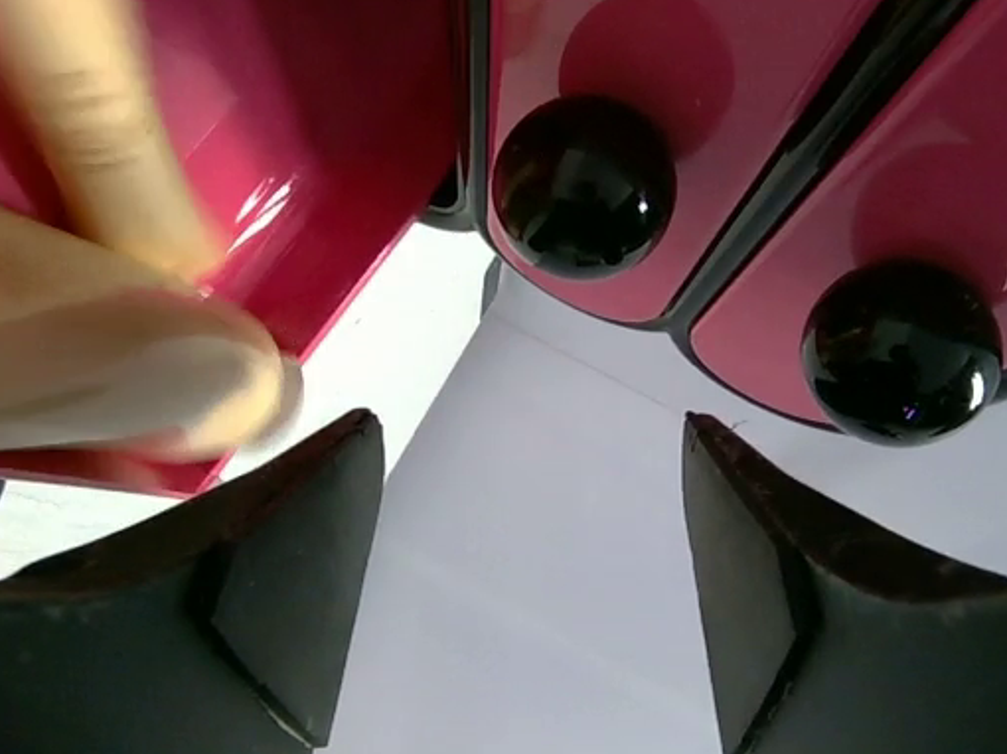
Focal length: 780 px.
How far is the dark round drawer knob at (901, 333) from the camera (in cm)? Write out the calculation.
Actual size: about 2.9 cm
Edge pixels: (901, 263), (901, 443)
Apparent size = 443 - 263 = 180 px
Distance from the camera = focal length * actual size / apparent size = 780 * 2.9 / 180 = 12.6 cm
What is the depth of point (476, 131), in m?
0.153
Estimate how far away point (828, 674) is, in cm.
6.4
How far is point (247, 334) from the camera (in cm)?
15.0
